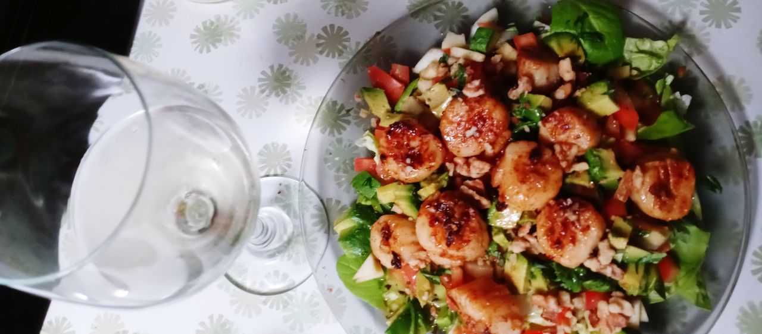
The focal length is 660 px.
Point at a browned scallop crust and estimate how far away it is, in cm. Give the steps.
Pixel: (451, 229)
Edge pixels: (427, 198), (475, 258)
Apparent size = sqrt((475 - 427)**2 + (258 - 198)**2) = 77 px
Actual size ~ 4.1 cm
Distance = focal length * actual size / apparent size = 660 * 4.1 / 77 = 35.1 cm
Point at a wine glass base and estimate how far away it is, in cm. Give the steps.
Pixel: (281, 239)
Edge pixels: (258, 293), (304, 186)
Apparent size = sqrt((304 - 258)**2 + (293 - 186)**2) = 116 px
Actual size ~ 7.5 cm
Distance = focal length * actual size / apparent size = 660 * 7.5 / 116 = 42.7 cm
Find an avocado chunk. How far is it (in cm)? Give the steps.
Pixel: (380, 106)
Edge pixels: (364, 87), (394, 122)
Apparent size = sqrt((394 - 364)**2 + (122 - 87)**2) = 46 px
Actual size ~ 2.7 cm
Distance = focal length * actual size / apparent size = 660 * 2.7 / 46 = 38.7 cm
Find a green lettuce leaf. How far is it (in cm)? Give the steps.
Pixel: (690, 262)
Edge pixels: (685, 220), (696, 305)
Apparent size = sqrt((696 - 685)**2 + (305 - 220)**2) = 86 px
Actual size ~ 4.5 cm
Distance = focal length * actual size / apparent size = 660 * 4.5 / 86 = 34.5 cm
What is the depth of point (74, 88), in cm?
34.8
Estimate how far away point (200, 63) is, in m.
0.45
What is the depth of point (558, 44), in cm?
36.5
